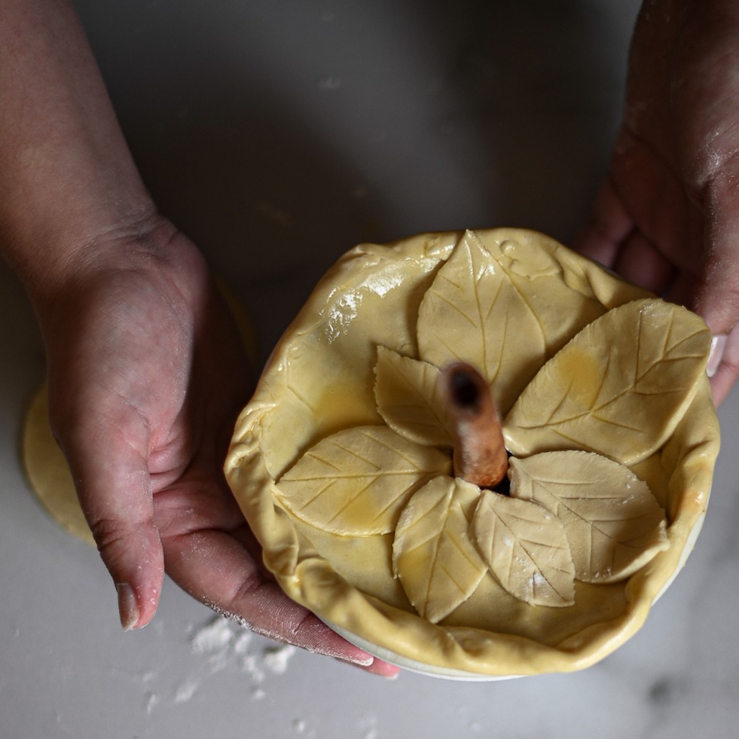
Prompt: Tell me how far into the scene the golden pastry dough at pixel <548, 407> sits, measured from the camera.
Response: 0.515 m

Prompt: How far away does the pastry crust sit from the point where this was shot?
Response: 0.529 m

Prompt: From the camera, how far is the leaf-shaped dough at pixel <615, 384>?
Response: 0.514 m

Prompt: Which is closest to the camera between the surface at <596, 451> and the surface at <251, 177>?
Response: the surface at <596, 451>

Prompt: Tell me how much more distant the surface at <212, 105> is than the surface at <676, 517>.
Response: 0.216 m

Prompt: Kindly provide the distance between the pastry crust at pixel <348, 398> and the golden pastry dough at pixel <548, 407>.
Response: 0.078 m

Prompt: Between the surface at <676, 517> and the leaf-shaped dough at pixel <615, 384>, how far is it?
Response: 0.058 m

